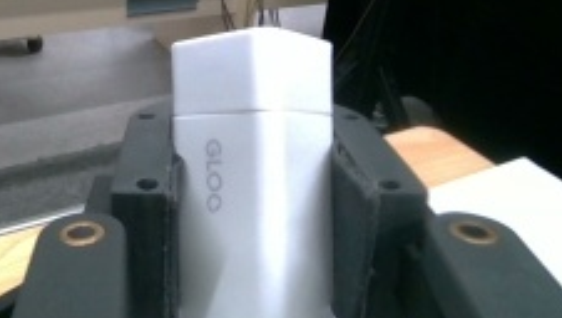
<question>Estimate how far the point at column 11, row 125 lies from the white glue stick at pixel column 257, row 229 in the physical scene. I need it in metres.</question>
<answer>1.579 m</answer>
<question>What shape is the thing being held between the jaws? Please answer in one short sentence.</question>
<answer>It is an upright, column-like shape with flat sides and angled edges.</answer>
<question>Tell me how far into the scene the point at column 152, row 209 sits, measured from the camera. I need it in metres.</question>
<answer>0.075 m</answer>
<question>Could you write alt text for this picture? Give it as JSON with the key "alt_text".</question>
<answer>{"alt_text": "A white object labelled GLOO held between the dark jaws of a gripper, with a wooden surface and a white sheet behind."}</answer>
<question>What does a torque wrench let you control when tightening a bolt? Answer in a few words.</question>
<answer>How much twisting force is applied</answer>
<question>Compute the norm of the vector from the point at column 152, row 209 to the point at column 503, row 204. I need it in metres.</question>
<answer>0.457 m</answer>
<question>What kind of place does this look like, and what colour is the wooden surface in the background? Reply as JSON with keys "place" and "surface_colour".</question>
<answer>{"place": "indoor room", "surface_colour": "light brown"}</answer>
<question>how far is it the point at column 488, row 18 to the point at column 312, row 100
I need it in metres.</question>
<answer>1.424 m</answer>
